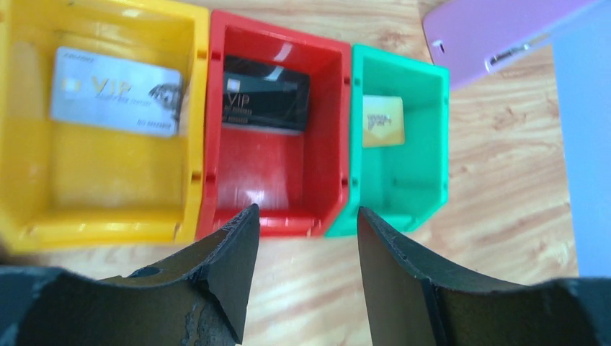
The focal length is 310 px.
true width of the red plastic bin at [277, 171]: 11.8 centimeters
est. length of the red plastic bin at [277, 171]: 17.6 centimeters
